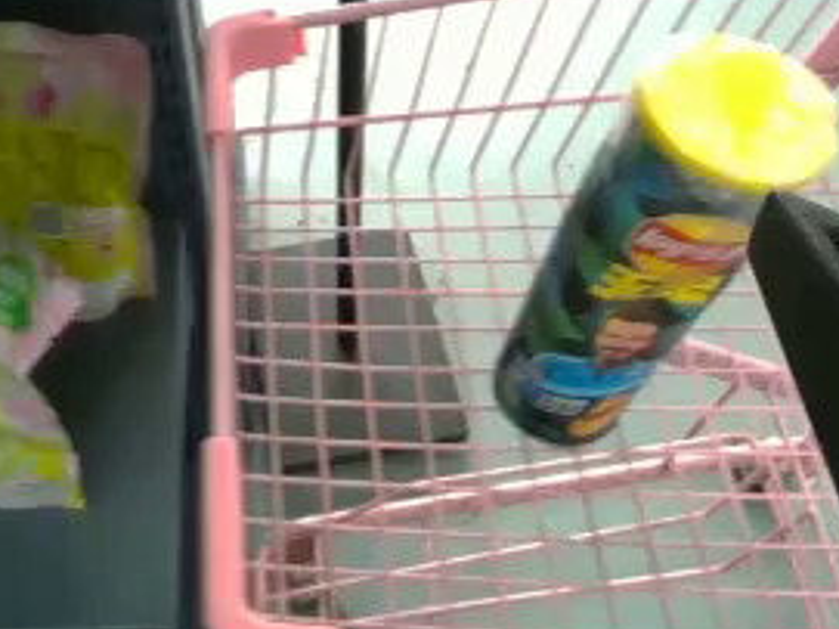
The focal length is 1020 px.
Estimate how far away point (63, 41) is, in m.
0.477
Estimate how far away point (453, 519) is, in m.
0.985
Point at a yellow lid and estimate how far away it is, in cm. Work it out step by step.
Location: (738, 109)
Edges: (654, 70), (831, 158)
Size in pixels = sqrt((831 - 654)^2 + (158 - 70)^2) = 198 px
Physical size ≈ 5.9 cm
Distance from the camera = focal length * physical size / size in pixels = 1020 * 5.9 / 198 = 30.4 cm
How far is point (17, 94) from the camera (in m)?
0.490
